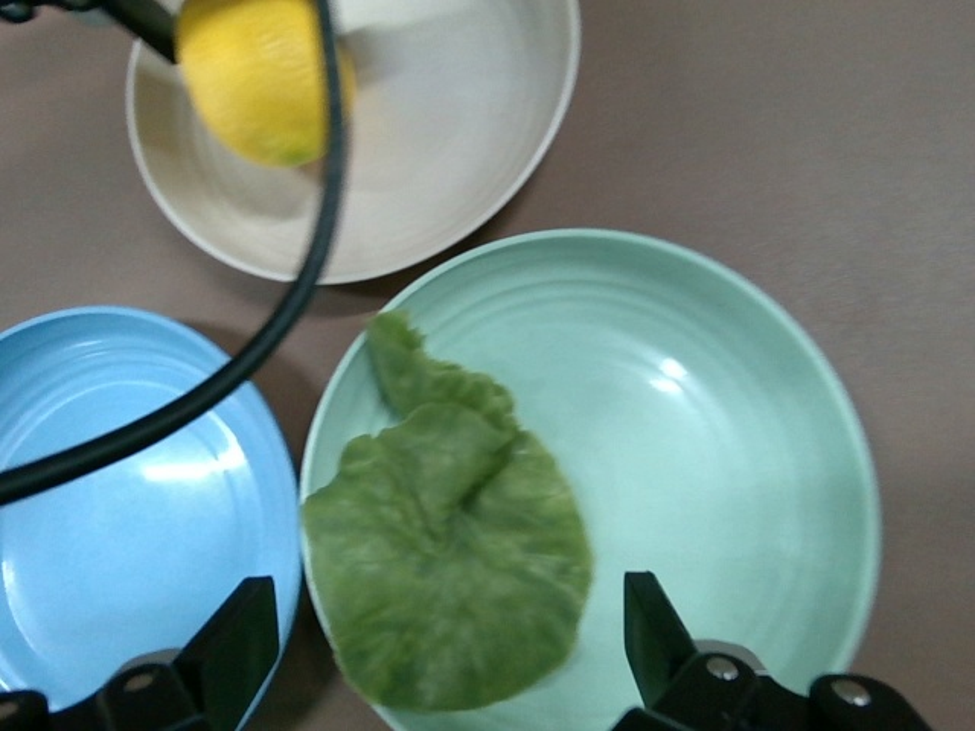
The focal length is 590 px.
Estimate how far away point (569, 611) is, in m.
0.200
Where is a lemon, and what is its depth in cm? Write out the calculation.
Location: (249, 54)
Opposite edges: (185, 82), (325, 82)
Span in pixels = 325 − 185 = 140 px
Real span ≈ 5.0 cm
Depth = focal length × real span / span in pixels = 590 × 5.0 / 140 = 21.1 cm
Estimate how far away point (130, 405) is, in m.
0.248
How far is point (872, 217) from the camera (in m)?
0.224
